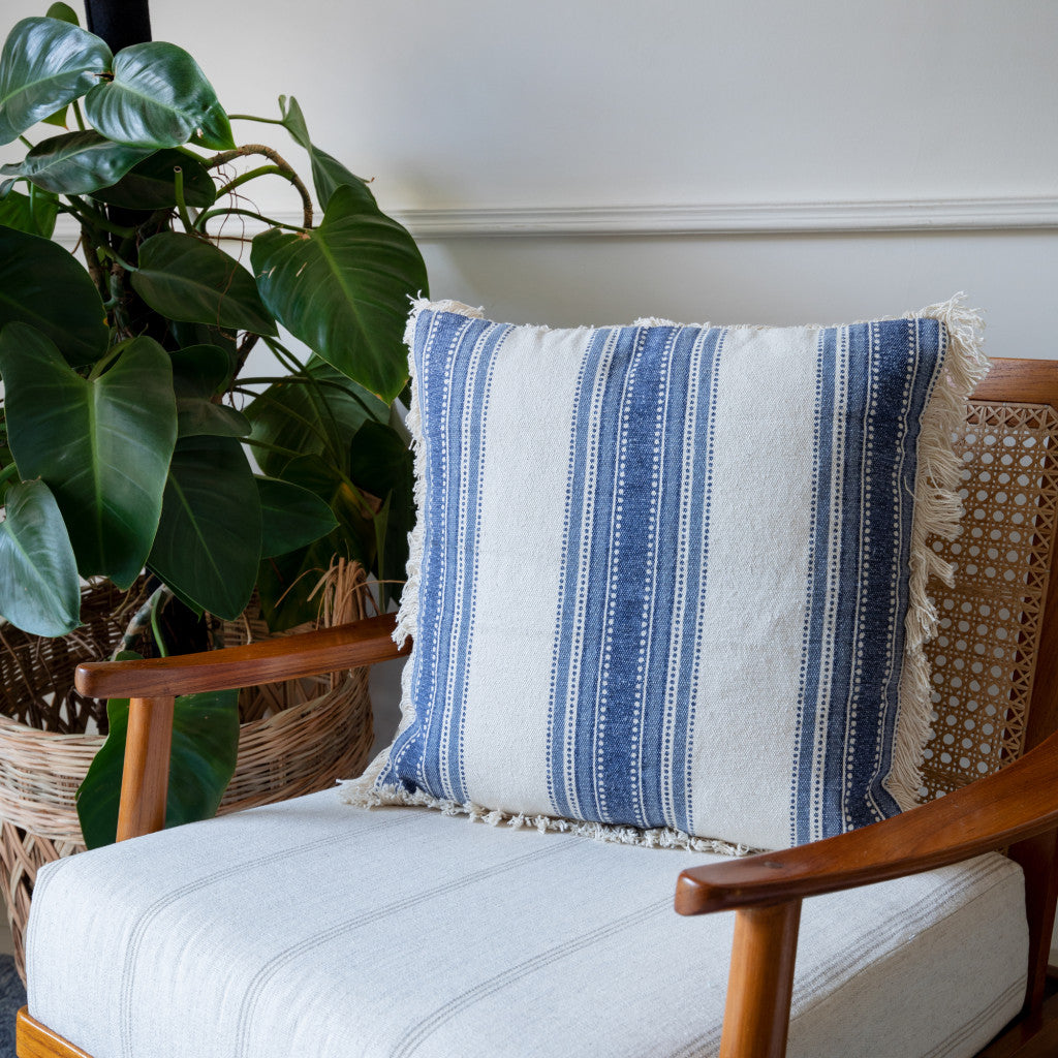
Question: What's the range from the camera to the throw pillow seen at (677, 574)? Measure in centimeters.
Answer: 135.3 cm.

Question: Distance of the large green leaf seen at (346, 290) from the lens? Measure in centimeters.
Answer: 162.3 cm, roughly.

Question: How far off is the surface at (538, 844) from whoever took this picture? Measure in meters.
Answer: Close to 1.393 m.

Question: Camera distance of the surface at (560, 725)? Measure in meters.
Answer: It's about 1.379 m away.

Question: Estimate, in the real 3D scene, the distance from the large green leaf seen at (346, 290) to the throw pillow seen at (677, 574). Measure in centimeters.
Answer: It comes to 48.2 cm.

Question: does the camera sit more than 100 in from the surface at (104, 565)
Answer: nope

